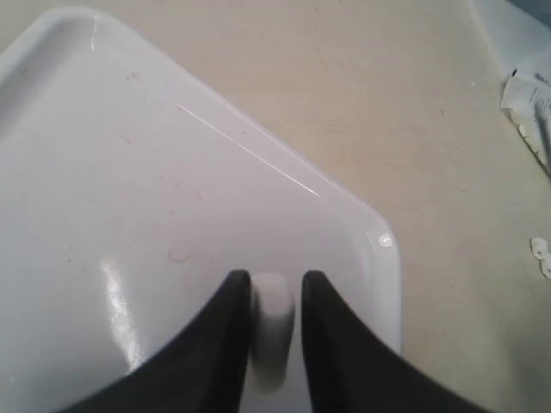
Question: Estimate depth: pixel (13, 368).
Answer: 140mm.

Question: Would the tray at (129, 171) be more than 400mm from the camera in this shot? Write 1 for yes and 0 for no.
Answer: 0

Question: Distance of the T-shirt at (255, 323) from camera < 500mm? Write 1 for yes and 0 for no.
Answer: I'd need a view that shows the T-shirt, and this one doesn't.

